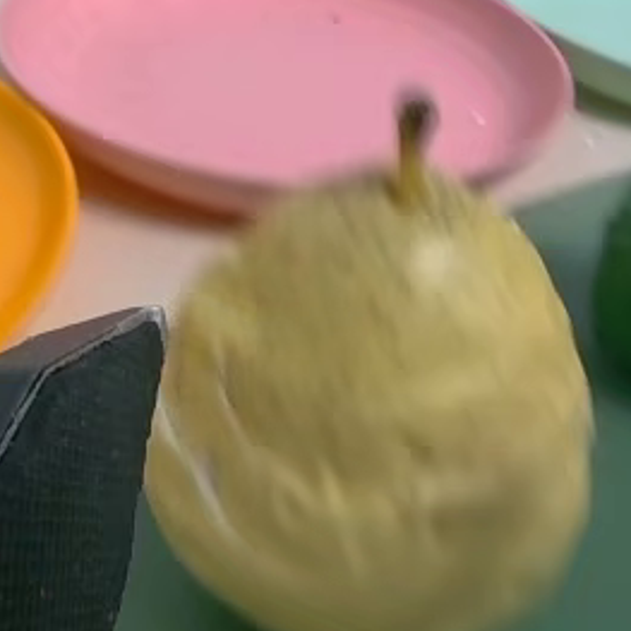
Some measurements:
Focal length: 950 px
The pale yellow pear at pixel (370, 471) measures 7.1 cm across.
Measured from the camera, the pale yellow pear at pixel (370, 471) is 13.0 cm away.
